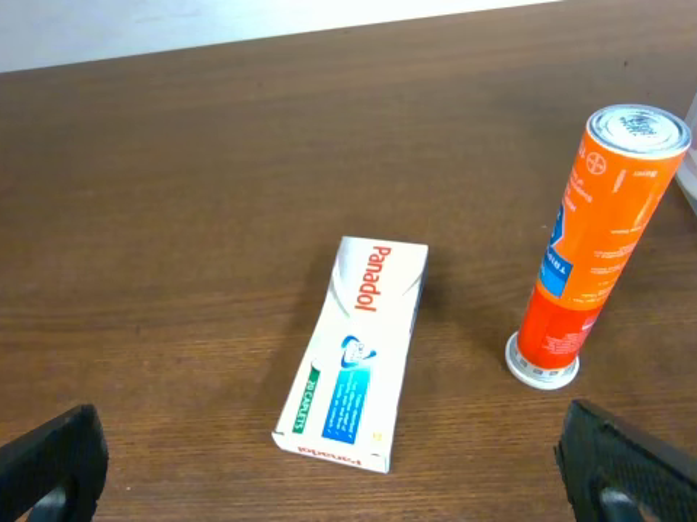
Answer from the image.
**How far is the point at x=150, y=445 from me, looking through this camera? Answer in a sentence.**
The range from the camera to the point at x=150, y=445 is 23.1 cm.

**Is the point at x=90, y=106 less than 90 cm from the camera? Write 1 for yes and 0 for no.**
1

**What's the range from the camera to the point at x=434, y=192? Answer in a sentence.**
The point at x=434, y=192 has a depth from the camera of 34.0 cm.

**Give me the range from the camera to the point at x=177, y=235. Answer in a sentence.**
By my estimate, the point at x=177, y=235 is 33.6 cm from the camera.

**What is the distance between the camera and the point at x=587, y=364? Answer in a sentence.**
The camera is separated from the point at x=587, y=364 by 23.9 cm.

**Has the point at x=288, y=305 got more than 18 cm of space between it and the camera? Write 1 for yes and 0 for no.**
1

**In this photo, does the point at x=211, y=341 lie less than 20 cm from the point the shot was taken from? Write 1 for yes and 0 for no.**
0

